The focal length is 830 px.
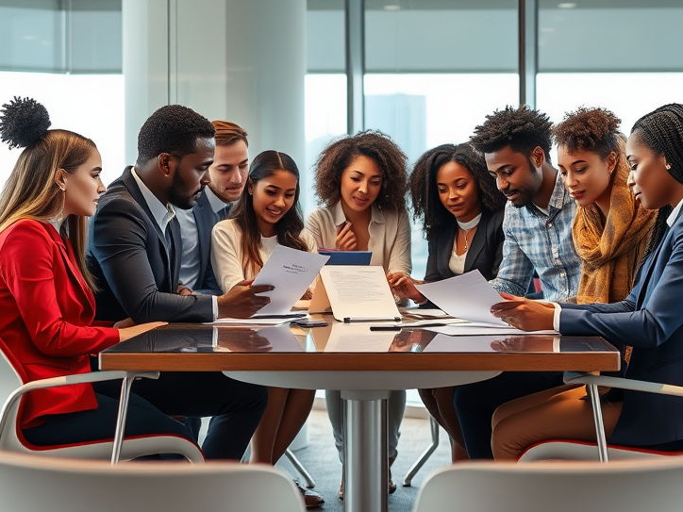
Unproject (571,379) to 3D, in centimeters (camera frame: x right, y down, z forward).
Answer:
(58, 31, 207)

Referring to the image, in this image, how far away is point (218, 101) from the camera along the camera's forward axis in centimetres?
485

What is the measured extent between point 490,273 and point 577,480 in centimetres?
267

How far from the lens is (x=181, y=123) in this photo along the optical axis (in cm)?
300

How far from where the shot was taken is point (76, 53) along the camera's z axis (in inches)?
204

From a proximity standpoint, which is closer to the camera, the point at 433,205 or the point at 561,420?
the point at 561,420

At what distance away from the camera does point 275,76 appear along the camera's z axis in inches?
190

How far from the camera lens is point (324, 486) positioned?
12.6ft

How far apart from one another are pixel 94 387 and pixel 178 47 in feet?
9.13

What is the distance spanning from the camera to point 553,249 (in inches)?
129

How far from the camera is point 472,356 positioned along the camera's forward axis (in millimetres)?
1870

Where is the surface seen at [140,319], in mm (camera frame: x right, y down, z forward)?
(-643, 202, 2673)

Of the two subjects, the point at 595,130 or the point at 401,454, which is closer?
the point at 595,130

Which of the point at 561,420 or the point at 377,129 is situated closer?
the point at 561,420

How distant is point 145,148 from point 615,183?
1.70 metres

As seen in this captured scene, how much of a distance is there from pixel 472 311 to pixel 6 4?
167 inches

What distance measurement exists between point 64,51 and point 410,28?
2.14m

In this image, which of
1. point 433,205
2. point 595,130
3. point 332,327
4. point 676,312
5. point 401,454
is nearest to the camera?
point 676,312

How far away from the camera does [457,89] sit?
16.2 feet

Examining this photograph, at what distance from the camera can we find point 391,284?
3.19m

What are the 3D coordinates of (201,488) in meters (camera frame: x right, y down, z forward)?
(-0.16, 0.26, 0.93)

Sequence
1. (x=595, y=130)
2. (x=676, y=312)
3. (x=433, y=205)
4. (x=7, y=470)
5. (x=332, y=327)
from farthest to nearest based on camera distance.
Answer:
(x=433, y=205) > (x=595, y=130) > (x=332, y=327) > (x=676, y=312) > (x=7, y=470)

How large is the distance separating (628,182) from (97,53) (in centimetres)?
365
